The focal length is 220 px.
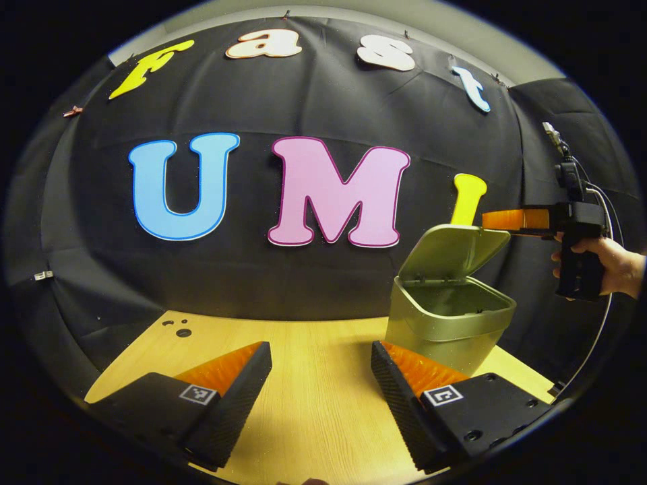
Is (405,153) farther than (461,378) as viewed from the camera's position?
Yes

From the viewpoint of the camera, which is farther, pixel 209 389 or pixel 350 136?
pixel 350 136

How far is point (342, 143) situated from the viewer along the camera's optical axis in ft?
1.569

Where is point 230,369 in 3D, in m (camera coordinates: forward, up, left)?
(0.093, -0.081, 0.052)

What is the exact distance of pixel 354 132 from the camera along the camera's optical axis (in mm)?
476

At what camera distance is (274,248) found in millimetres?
537

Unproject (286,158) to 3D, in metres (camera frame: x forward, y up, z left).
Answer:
(0.464, 0.223, 0.084)

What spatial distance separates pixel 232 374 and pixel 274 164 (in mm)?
481

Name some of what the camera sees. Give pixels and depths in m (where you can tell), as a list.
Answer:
- green plastic bin [449,316]
- lid [452,250]
- pale wooden desk [317,376]: 0.415 m

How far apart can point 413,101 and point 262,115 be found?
44.1 cm

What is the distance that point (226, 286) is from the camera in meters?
0.570

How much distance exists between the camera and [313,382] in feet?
1.290

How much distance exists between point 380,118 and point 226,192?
45.5 cm

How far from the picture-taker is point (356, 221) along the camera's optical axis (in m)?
0.543

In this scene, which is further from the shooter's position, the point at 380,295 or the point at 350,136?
the point at 380,295

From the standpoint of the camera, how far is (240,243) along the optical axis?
51.7 centimetres

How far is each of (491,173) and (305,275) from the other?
30.65 inches

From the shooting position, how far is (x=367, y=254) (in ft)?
1.916
